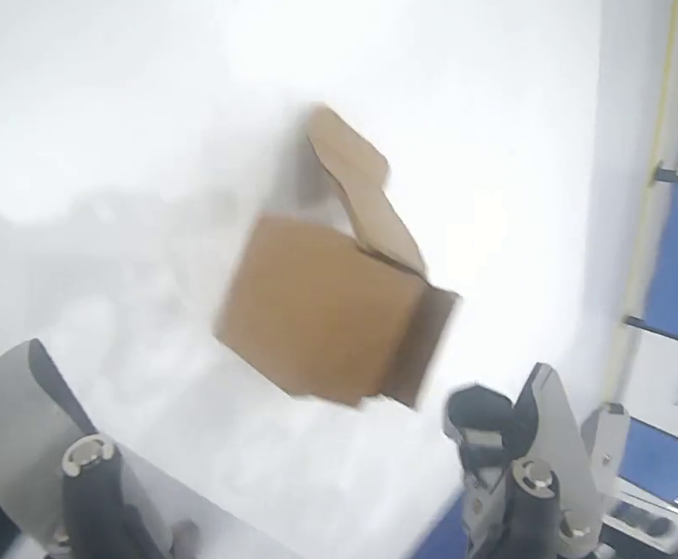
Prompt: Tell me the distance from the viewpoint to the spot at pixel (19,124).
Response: 0.164 metres.

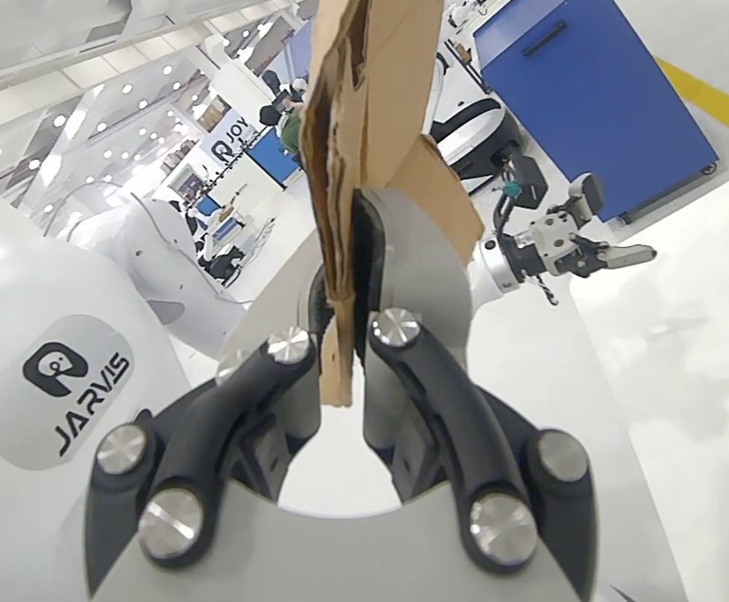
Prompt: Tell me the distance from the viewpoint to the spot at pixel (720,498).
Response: 0.470 metres.

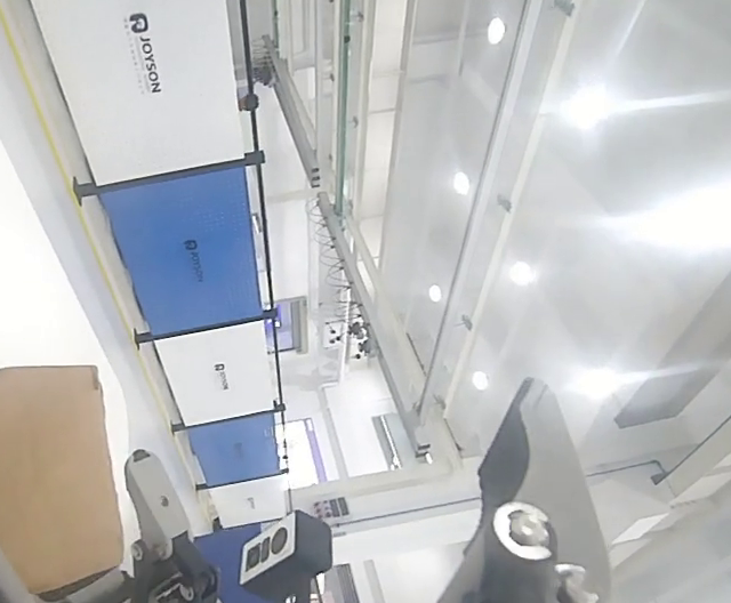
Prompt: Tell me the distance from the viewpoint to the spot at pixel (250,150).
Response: 3.268 metres.

